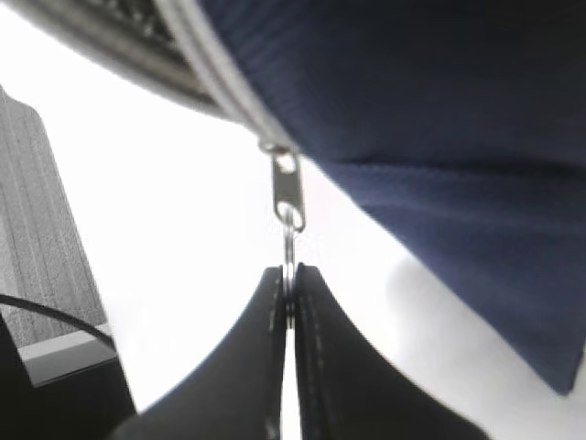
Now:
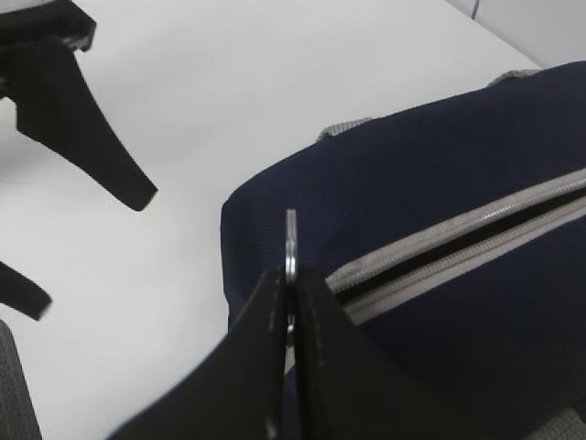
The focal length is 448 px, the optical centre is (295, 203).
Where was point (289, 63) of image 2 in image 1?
out of view
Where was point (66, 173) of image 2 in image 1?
out of view
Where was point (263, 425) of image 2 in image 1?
on the gripper
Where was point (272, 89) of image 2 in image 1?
out of view
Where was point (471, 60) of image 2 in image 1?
out of view
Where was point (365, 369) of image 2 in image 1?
on the gripper
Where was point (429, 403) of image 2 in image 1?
on the gripper
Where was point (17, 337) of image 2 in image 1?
[53, 125]
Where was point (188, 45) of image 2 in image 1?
out of view
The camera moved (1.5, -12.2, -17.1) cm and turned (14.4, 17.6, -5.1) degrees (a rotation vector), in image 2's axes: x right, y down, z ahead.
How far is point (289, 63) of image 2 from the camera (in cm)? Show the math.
Match in image 1: out of view, so can't triangulate
Depth: about 55.5 cm
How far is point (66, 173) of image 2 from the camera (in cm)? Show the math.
Match in image 1: out of view, so can't triangulate
Depth: about 50.2 cm
